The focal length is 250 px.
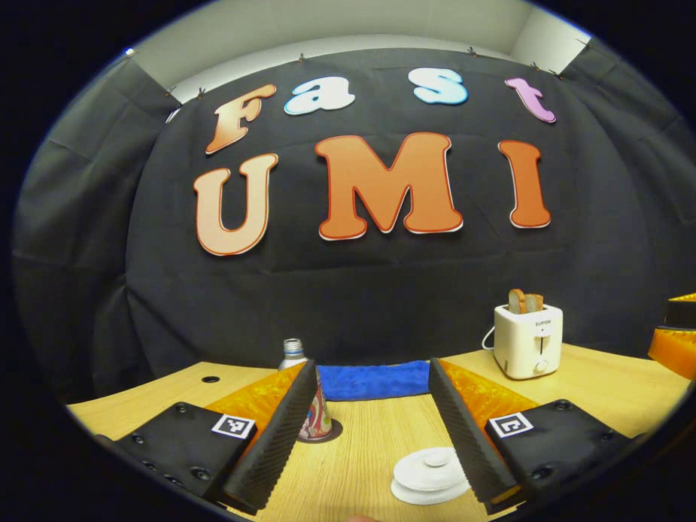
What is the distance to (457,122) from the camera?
0.573 meters

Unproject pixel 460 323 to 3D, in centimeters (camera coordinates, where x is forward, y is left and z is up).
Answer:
(58.6, -30.6, -19.4)

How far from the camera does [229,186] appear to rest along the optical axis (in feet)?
2.118

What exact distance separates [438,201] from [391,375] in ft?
1.643

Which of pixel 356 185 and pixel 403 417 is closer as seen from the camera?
pixel 403 417

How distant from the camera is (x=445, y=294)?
588mm

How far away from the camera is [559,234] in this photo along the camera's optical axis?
1.664 ft

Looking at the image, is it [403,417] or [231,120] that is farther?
[231,120]

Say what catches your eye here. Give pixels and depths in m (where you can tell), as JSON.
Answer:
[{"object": "bottle", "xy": [293, 353], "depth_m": 0.311}, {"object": "white teacup", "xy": [429, 471]}]

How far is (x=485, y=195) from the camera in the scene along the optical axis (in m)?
0.566

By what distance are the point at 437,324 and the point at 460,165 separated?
1.662 ft

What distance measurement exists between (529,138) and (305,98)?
787mm

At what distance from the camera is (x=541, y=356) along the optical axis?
336mm

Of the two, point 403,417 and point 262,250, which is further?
point 262,250

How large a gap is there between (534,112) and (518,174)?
396 millimetres

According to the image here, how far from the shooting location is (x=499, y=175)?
560 mm

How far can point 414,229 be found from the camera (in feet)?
1.882

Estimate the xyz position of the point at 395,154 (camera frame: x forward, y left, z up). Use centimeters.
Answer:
(59.0, -12.4, 33.1)
